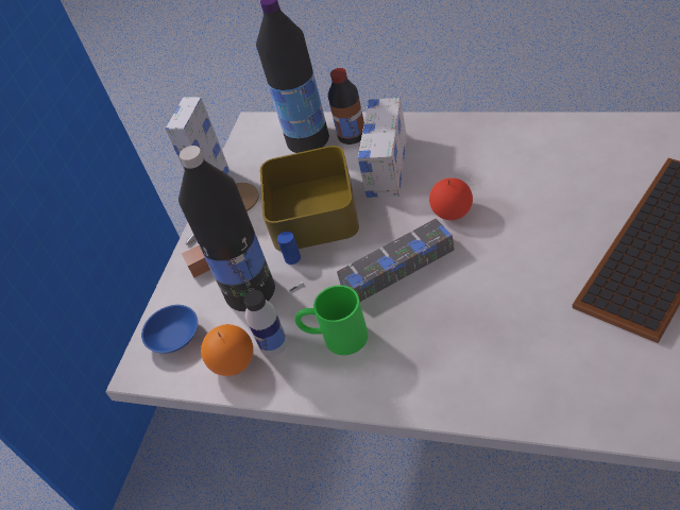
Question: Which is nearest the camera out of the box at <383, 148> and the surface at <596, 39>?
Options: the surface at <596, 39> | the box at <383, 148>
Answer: the box at <383, 148>

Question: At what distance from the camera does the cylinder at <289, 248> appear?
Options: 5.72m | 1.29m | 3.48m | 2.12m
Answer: 1.29m

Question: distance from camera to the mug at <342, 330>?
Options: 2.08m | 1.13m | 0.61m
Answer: 1.13m

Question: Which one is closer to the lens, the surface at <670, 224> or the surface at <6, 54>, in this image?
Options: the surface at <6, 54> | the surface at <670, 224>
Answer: the surface at <670, 224>

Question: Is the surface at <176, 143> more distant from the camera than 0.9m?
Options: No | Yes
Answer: Yes

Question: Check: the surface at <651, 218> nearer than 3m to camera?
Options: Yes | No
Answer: Yes

